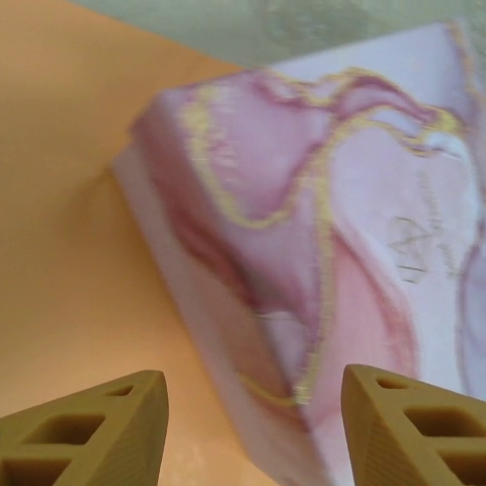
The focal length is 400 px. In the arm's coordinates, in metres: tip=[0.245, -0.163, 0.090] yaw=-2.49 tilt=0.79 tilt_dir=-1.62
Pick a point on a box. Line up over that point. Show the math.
Box: pixel (353, 233)
Going straight down, the gripper lands at: (146, 345)
Error right in the picture ~ 0.042 m
Error up in the picture ~ 0.041 m
Picture right, in the arm's axes = (cos(yaw), sin(yaw)) = (cos(-2.49), sin(-2.49)) = (-0.795, -0.606)
Picture up, in the arm's axes = (-sin(yaw), cos(yaw)) = (0.606, -0.795)
Move = error right * picture right + error up * picture up = 0.042 * (-0.795, -0.606) + 0.041 * (0.606, -0.795) = (-0.009, -0.058) m
Goal = tip + move = (0.245, -0.163) + (-0.009, -0.058) = (0.236, -0.221) m
Length of the move = sqrt((-0.009)**2 + (-0.058)**2) = 0.059 m
Already lined up (within 0.02 m)? 0.059 >= 0.02, so no
